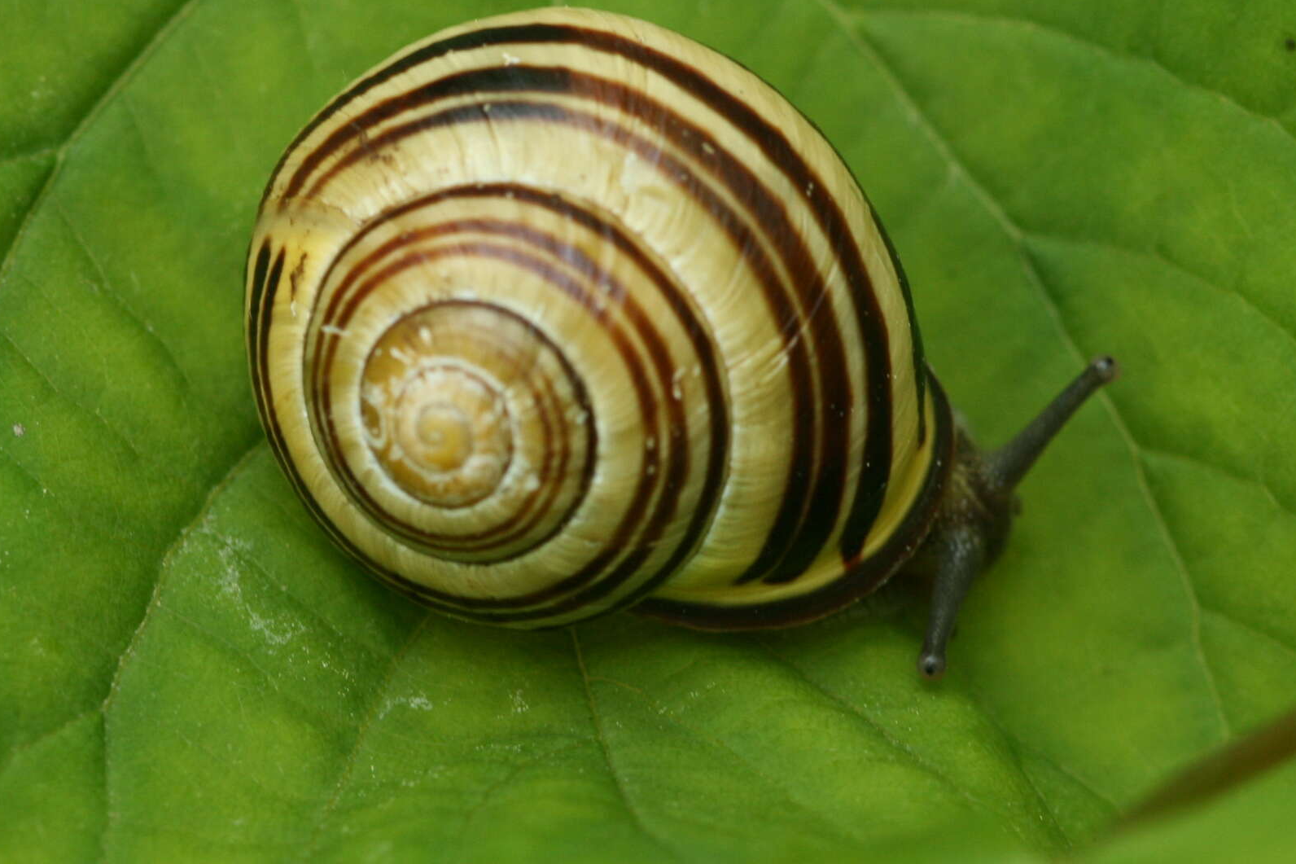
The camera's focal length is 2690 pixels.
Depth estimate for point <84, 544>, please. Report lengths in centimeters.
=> Measured from the camera, point <84, 544> is 7.9 cm away.
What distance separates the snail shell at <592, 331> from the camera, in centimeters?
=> The camera sees the snail shell at <592, 331> at a depth of 7.9 cm.
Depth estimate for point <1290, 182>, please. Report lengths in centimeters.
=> The estimated depth of point <1290, 182> from the camera is 8.3 cm.
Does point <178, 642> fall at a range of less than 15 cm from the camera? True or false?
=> true
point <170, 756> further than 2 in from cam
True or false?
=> true
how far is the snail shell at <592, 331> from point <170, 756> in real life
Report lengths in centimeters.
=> The vector from point <170, 756> to the snail shell at <592, 331> has a length of 1.7 cm.
